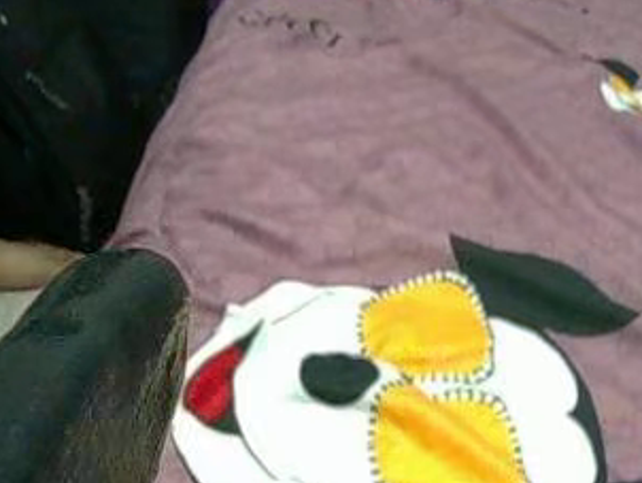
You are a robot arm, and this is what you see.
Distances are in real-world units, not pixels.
Point <628, 37> and point <409, 341>: distance?
=> 20.0 inches
Which lies at the greater depth: point <613, 345> or point <26, 330>?
=> Point <613, 345>
how far away is point <234, 294> from the camera in this shot
=> 17.7 inches
Now find how far point <220, 418> is from point <613, 345>.
=> 7.7 inches
Tell me the distance between the camera and point <409, 341>.
=> 16.6 inches
Hey, which is nearer the camera, point <220, 418> or point <628, 37>?
=> Point <220, 418>
how far is point <207, 281> from point <26, 330> in real life
=> 15.1 inches
What's the distance from my viewpoint to point <207, 281>?
=> 18.1 inches
